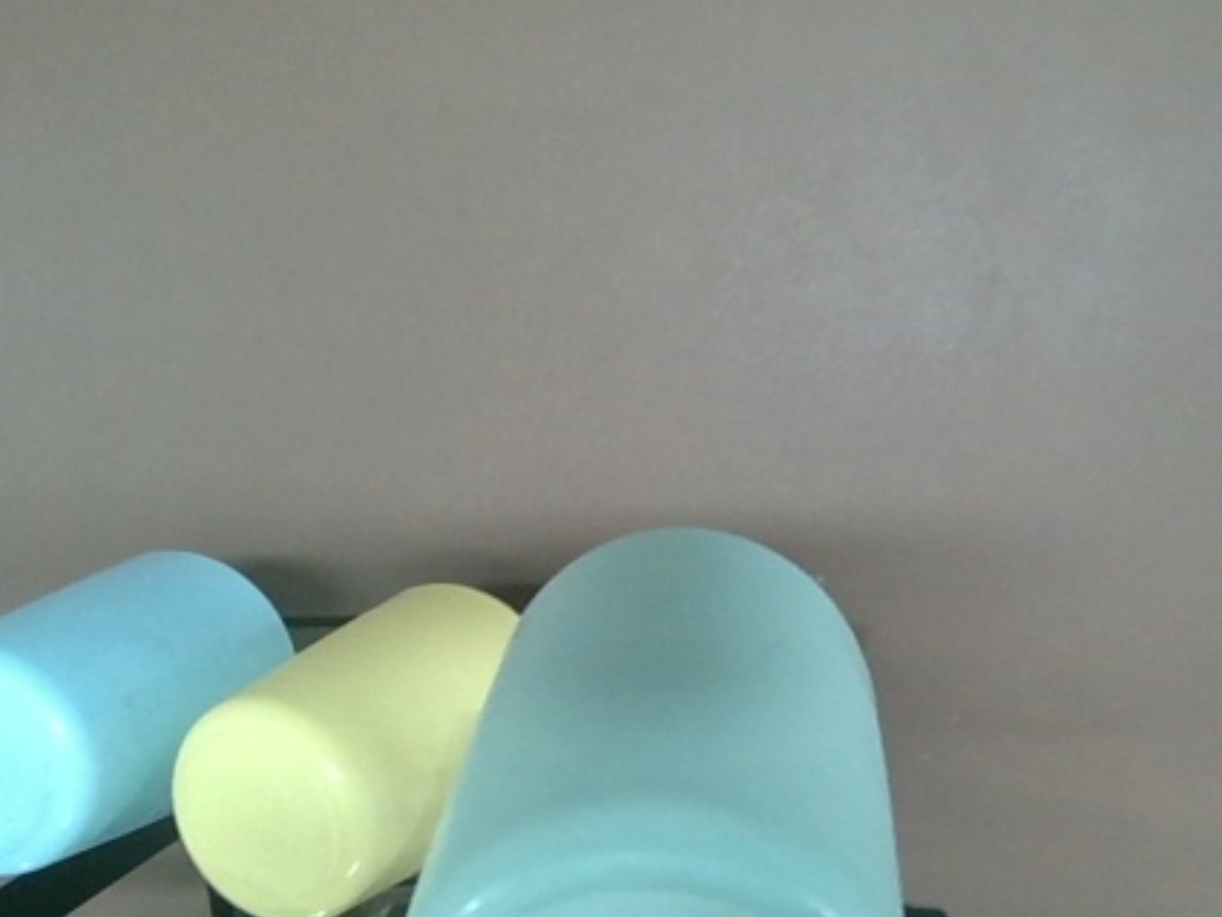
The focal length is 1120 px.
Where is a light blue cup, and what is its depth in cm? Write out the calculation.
Position in the image: (24, 740)
Endpoints: (31, 605), (134, 827)
Apparent size = sqrt((134 - 31)**2 + (827 - 605)**2) = 245 px
Real size ~ 6.2 cm
Distance = focal length * real size / apparent size = 1120 * 6.2 / 245 = 28.3 cm
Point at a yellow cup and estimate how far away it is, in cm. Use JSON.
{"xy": [317, 780], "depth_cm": 25.2}
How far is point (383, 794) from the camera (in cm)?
26.1
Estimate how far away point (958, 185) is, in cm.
38.4
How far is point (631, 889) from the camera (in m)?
0.107
